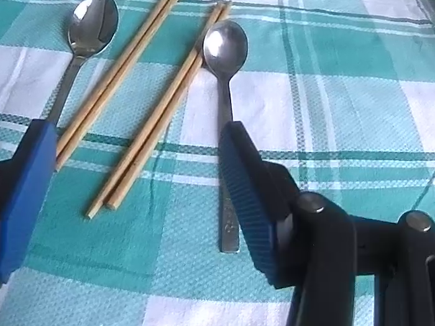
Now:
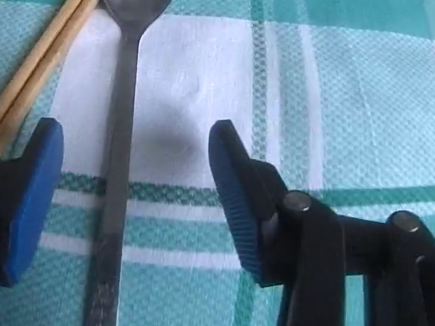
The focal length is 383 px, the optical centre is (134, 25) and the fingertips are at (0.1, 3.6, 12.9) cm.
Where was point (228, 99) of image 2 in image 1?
[280, 112]
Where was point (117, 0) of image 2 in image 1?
[215, 61]
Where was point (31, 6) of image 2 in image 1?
[160, 65]
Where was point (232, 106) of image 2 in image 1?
[283, 115]
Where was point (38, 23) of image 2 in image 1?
[167, 74]
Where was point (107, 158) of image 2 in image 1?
[220, 140]
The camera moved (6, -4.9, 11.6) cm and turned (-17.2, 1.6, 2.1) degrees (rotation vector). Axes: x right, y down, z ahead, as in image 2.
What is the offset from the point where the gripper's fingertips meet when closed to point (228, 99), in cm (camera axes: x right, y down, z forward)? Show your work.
In image 1: (280, 112)
Lens distortion: large, but it has little effect on this depth
With the camera's turn undone = (280, 112) rotated by (17.2, -1.6, -2.1) degrees = (266, -10)
Parallax in y = -10 - 99 = -109 px
Pixels from centre = -10 - 25 = -35 px
Depth = (focal length × move down - pixels from centre × move ahead) / parallax = (383 × (-4.9) - (-35) × 11.6) / (-109) = (-1876.7 - (-406)) / (-109) = -1470.7 / (-109) = 13.5 cm
Right of the camera ≈ 3.5 cm
Down from the camera ≈ 2.7 cm
From the fingertips = (right, down, depth) - fingertips = (3.5, 2.7, 13.5) - (0.1, 3.6, 12.9) = (3.4, -0.9, 0.6) cm
Would the fingertips close on that exact spot? maybe
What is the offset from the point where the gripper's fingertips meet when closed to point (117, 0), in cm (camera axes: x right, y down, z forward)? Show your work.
In image 1: (215, 61)
Lens distortion: small
With the camera's turn undone = (215, 61) rotated by (17.2, -1.6, -2.1) degrees = (204, -58)
Parallax in x = 204 - 117 = 87 px
Pixels from centre = 204 - 134 = 70 px
Depth = (focal length × move right - pixels from centre × move ahead) / parallax = (383 × 6 - 70 × 11.6) / 87 = (2298 - 812) / 87 = 1486 / 87 = 17.1 cm
Right of the camera = (x - centre x) × depth / focal length = (117 - 134) × 17.1 / 383 = -0.8 cm
Down from the camera = (y - centre y) × depth / focal length = (0 - 25) × 17.1 / 383 = -1.1 cm
From the fingertips = (right, down, depth) - fingertips = (-0.8, -1.1, 17.1) - (0.1, 3.6, 12.9) = (-0.9, -4.7, 4.2) cm
Would the fingertips close on that exact spot? no
